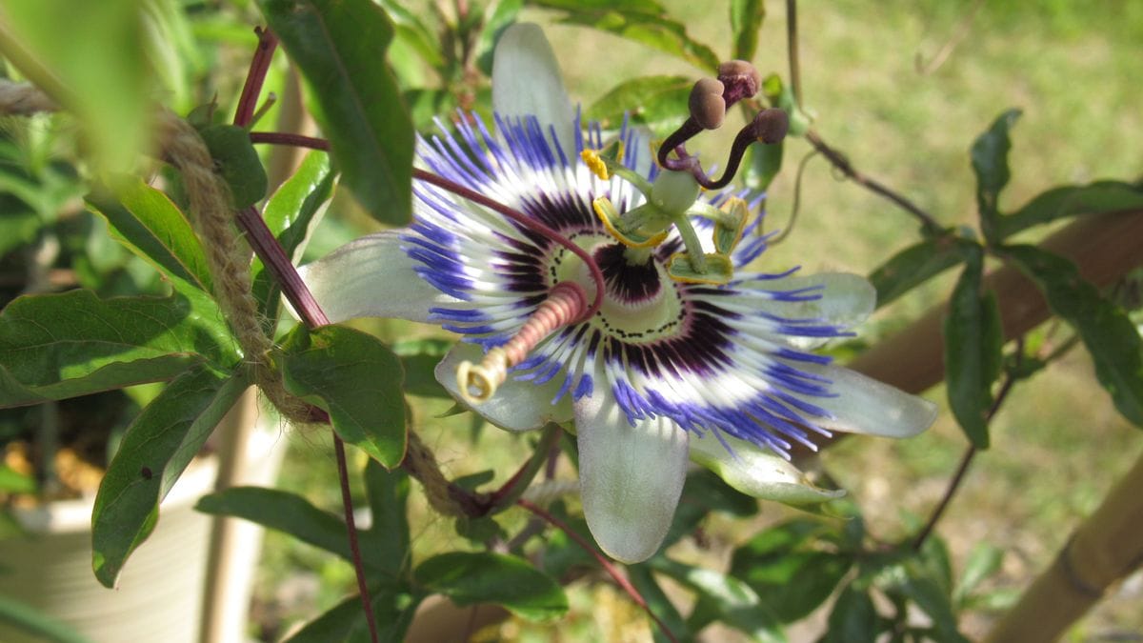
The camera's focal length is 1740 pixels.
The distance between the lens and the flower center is 27.0 centimetres.
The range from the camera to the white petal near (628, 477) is 23.5 centimetres.
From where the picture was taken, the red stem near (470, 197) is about 22.4 centimetres away.
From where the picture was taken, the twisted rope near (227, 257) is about 21.0 centimetres away.
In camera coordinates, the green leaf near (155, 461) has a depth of 22.3 centimetres.
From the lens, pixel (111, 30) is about 13.7 centimetres away.
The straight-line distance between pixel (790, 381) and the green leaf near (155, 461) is 9.3 centimetres.
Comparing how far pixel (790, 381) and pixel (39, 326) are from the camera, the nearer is pixel (39, 326).
